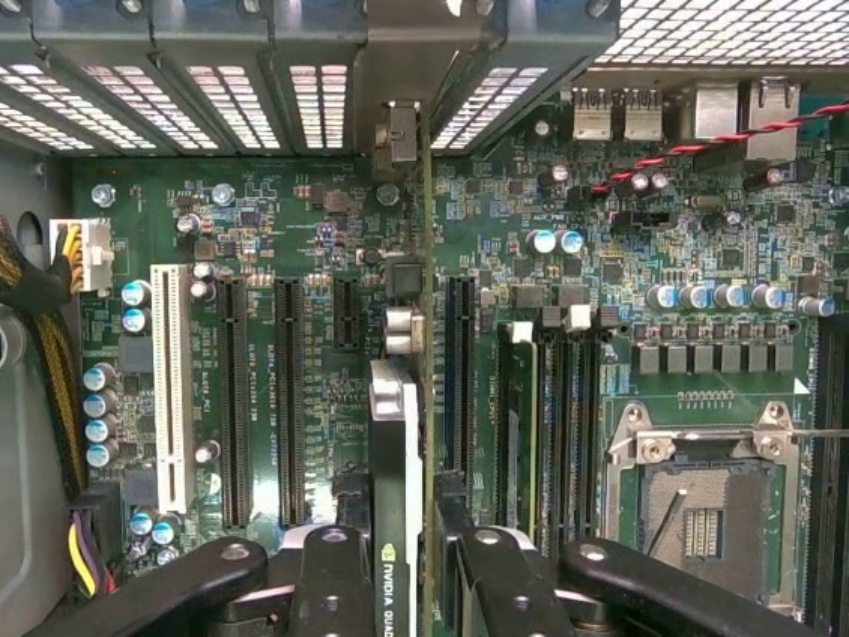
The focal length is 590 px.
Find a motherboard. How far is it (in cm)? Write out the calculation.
Location: (624, 337)
Endpoints: (82, 328), (814, 372)
Size in the image = √((814 - 82)² + (372 - 328)²) = 733 px
True size ≈ 27.3 cm
Depth = focal length × true size / size in the image = 590 × 27.3 / 733 = 22.0 cm
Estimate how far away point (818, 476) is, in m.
0.225
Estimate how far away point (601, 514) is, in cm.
22.2
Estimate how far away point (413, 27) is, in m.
0.101
